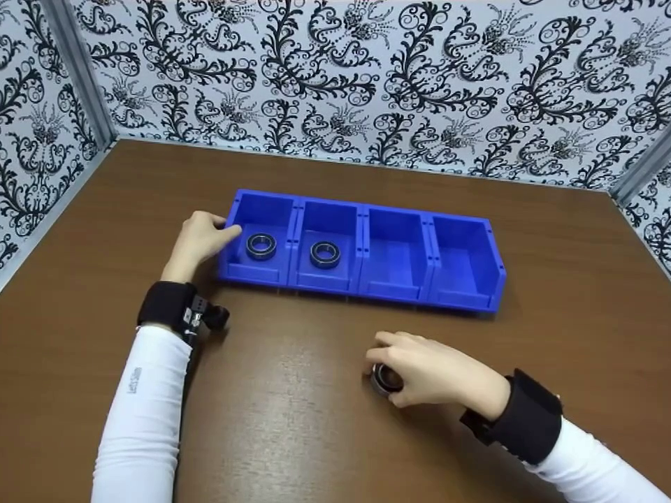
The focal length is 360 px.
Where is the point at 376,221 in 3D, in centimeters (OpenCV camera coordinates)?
(6.8, -5.2, 62.9)

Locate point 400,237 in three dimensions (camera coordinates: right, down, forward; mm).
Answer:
(111, -25, 643)

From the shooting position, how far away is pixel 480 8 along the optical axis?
612 mm

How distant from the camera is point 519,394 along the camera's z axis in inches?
14.61

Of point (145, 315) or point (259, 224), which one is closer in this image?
point (145, 315)

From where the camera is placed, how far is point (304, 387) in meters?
0.477

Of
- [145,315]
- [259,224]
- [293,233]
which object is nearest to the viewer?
[145,315]

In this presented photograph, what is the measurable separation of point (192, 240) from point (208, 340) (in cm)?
14.1

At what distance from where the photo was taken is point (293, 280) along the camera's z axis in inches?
21.72

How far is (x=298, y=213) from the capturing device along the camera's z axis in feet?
1.926

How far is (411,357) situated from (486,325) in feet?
0.715

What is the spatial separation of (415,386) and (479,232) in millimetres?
339

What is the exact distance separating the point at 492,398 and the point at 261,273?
33.9 centimetres

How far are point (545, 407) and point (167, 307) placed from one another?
41.3 centimetres

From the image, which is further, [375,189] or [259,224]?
[375,189]

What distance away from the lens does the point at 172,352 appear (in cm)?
40.4

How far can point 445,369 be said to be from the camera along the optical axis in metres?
0.390

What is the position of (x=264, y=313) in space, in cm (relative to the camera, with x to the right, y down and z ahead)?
(-10.7, 9.3, 54.5)

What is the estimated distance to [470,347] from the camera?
1.735ft

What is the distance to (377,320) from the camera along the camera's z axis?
56.2cm

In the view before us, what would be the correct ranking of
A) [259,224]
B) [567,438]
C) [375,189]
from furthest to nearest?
[375,189] → [259,224] → [567,438]

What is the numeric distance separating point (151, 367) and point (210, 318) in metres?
0.107

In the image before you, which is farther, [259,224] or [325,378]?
[259,224]
